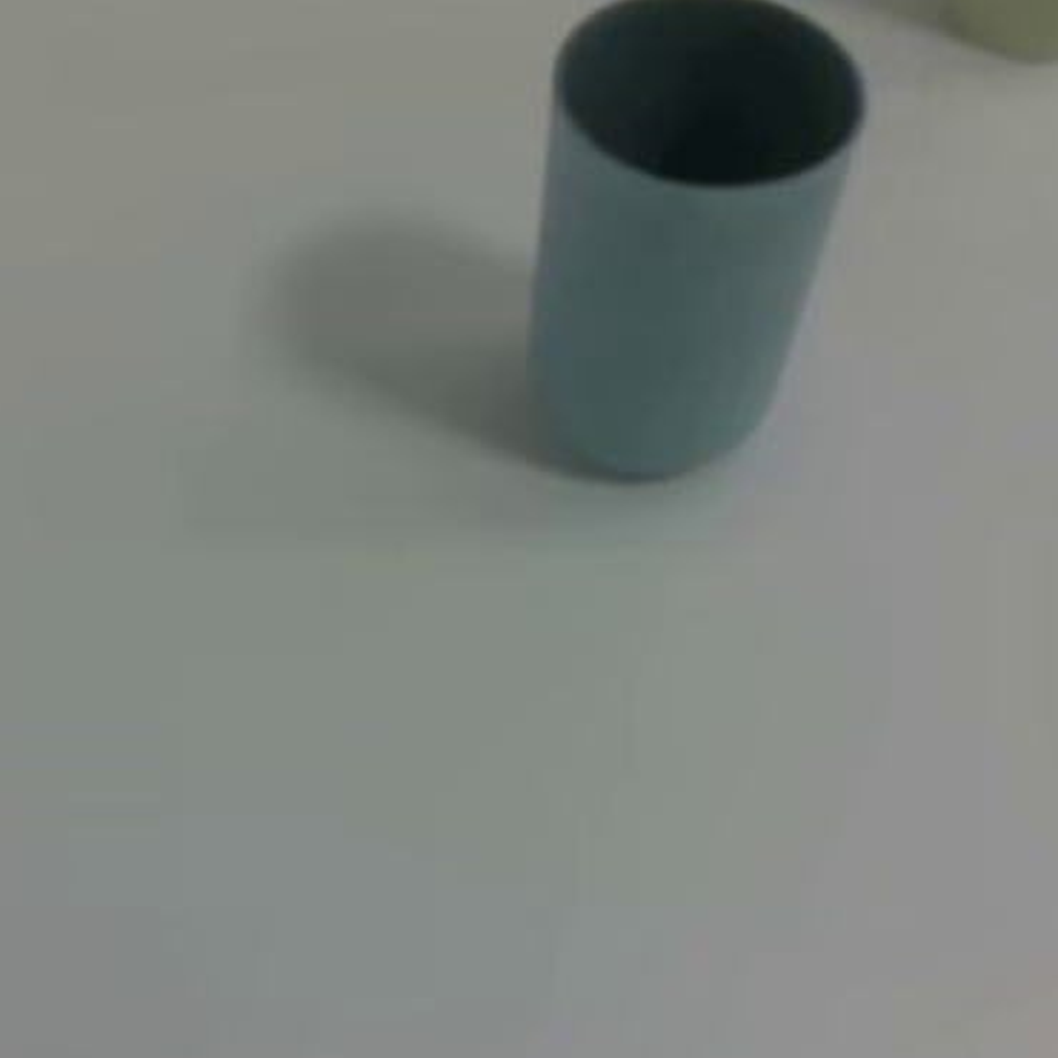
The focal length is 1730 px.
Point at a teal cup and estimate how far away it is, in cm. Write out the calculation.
Location: (696, 238)
Edge pixels: (541, 221), (820, 249)
Apparent size = √((820 - 541)² + (249 - 221)²) = 280 px
Real size ≈ 6.1 cm
Distance from the camera = focal length × real size / apparent size = 1730 × 6.1 / 280 = 37.7 cm
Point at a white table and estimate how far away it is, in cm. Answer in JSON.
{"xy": [147, 739], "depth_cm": 37.5}
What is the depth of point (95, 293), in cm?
46.9
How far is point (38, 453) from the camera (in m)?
0.431
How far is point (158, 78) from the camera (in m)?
0.527
